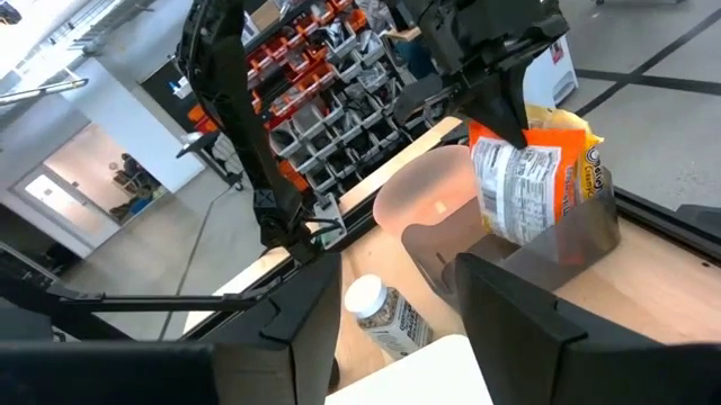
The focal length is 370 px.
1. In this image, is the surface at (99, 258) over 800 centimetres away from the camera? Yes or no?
no
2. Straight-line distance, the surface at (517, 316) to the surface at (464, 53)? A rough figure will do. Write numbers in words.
thirty-one centimetres
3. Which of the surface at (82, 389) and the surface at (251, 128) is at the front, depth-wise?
the surface at (82, 389)
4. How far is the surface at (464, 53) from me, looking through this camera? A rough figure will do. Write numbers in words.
thirty-three centimetres
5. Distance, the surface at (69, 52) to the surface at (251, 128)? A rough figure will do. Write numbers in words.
five hundred twenty centimetres
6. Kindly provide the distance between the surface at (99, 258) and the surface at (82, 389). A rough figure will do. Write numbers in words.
six hundred fifty-nine centimetres
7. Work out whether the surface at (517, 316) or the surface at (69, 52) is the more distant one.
the surface at (69, 52)
